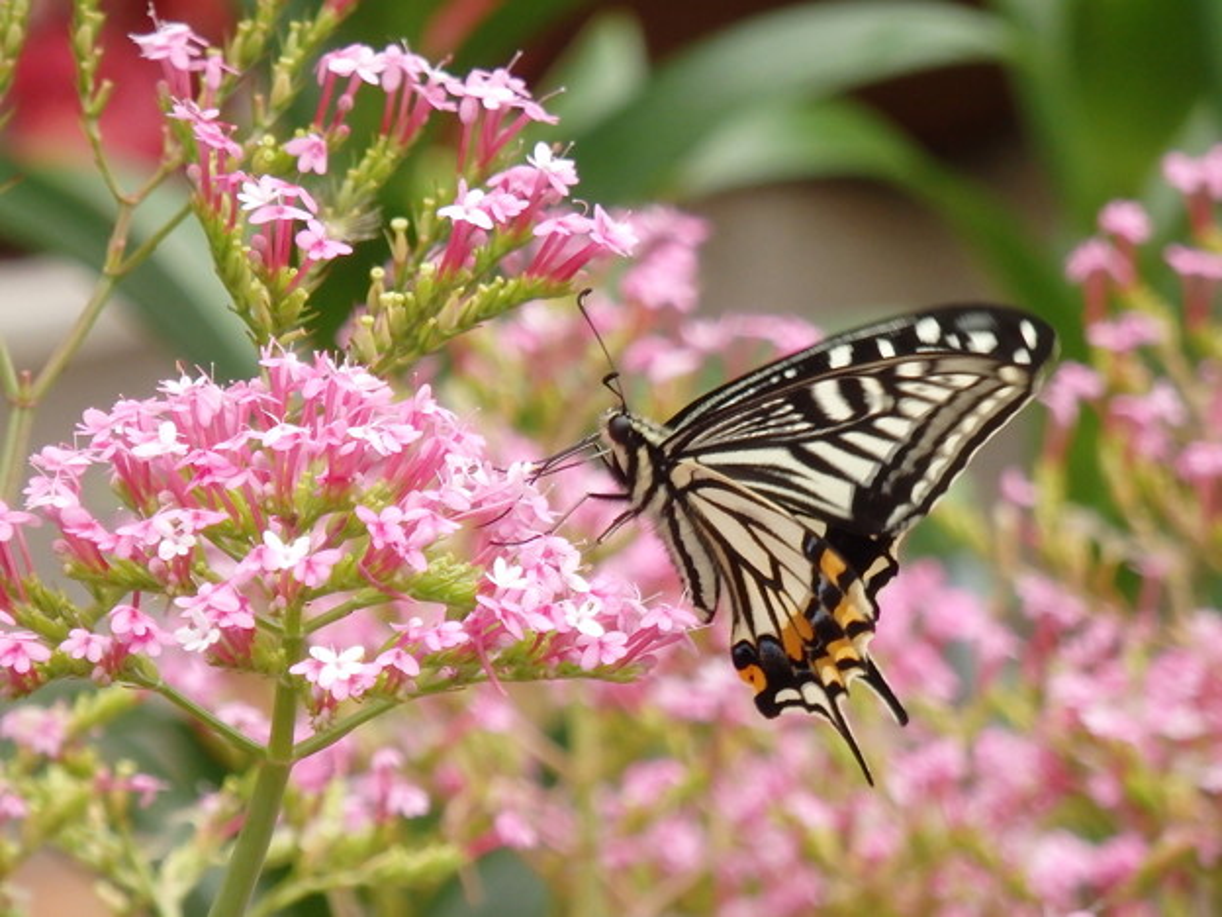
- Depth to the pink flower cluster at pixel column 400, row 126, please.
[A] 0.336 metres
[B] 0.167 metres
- A
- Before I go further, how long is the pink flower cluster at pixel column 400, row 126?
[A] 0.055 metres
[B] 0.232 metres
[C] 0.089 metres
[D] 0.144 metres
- A
